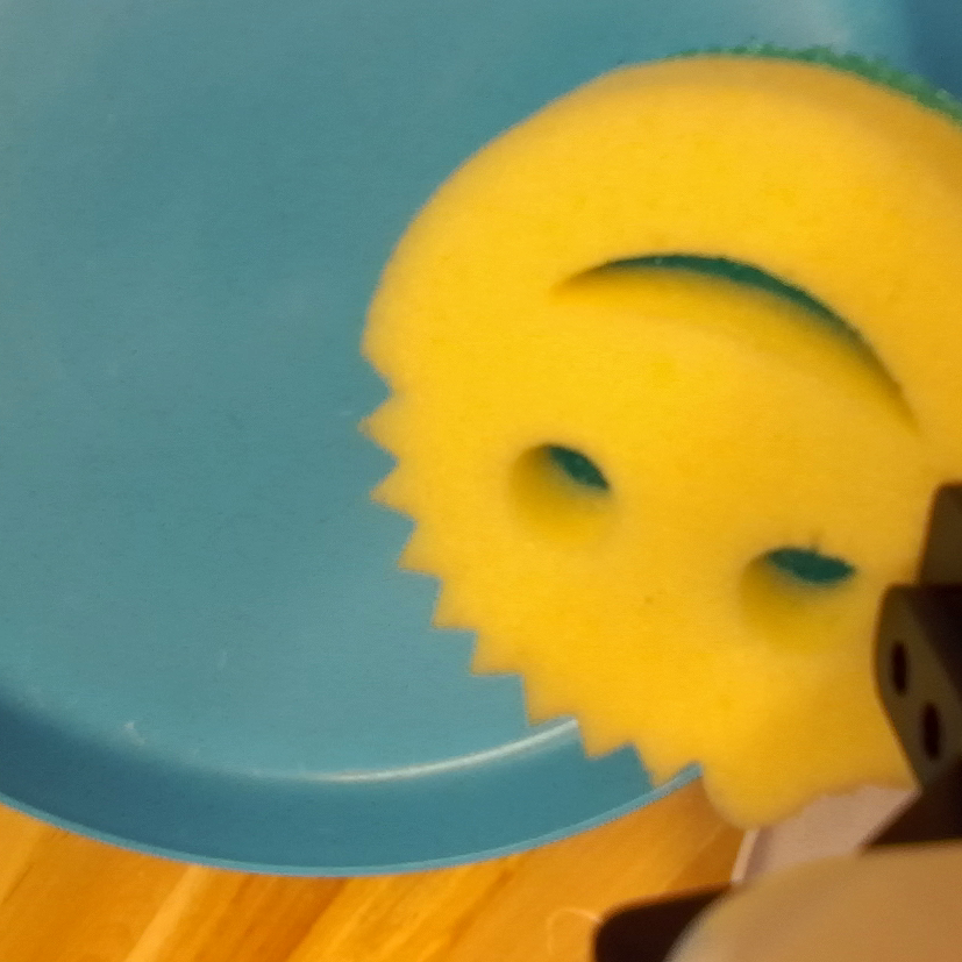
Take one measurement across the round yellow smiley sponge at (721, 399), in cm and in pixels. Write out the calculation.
True size ≈ 7.4 cm
Endpoints: (421, 211), (925, 528)
Apparent size = √((925 - 421)² + (528 - 211)²) = 595 px
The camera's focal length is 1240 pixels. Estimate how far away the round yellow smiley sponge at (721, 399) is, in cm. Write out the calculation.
Distance = focal length · true size / apparent size = 1240 · 7.4 / 595 = 15.4 cm
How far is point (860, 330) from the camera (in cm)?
14.3
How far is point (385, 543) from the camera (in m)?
0.261
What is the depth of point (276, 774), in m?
0.285
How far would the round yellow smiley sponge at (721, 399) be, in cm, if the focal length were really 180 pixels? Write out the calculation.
Distance = focal length · true size / apparent size = 180 · 7.4 / 595 = 2.2 cm
